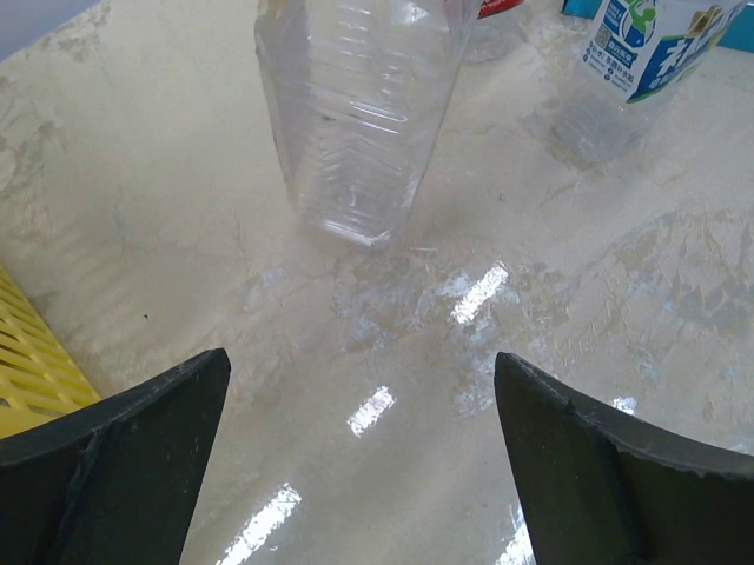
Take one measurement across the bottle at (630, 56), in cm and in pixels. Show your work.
Real size ≈ 6.7 cm
Edge pixels: (592, 28), (675, 89)
Apparent size = √((675 − 592)² + (89 − 28)²) = 103 px
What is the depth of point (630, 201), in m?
0.348
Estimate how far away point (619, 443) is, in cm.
7.5
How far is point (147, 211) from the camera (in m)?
0.358
